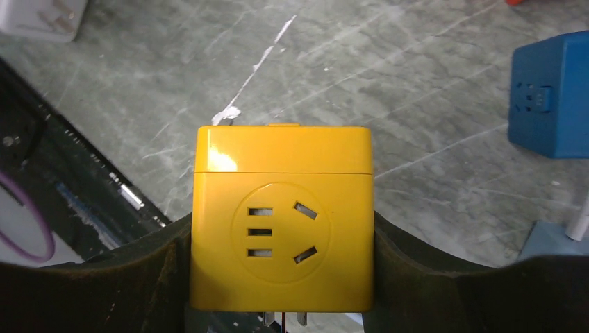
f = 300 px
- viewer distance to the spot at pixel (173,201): 11.4 inches
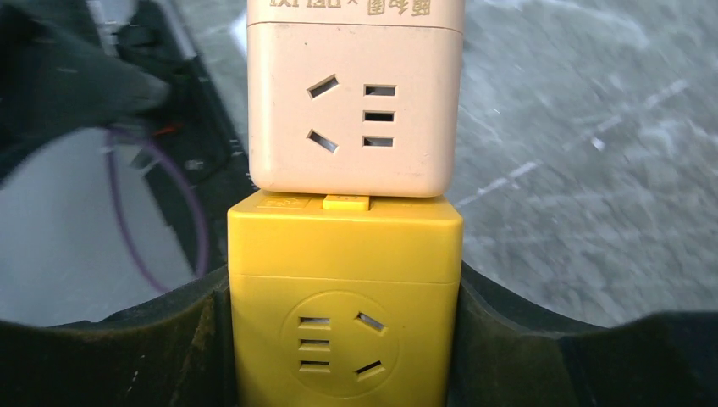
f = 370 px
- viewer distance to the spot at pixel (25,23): 7.4 inches
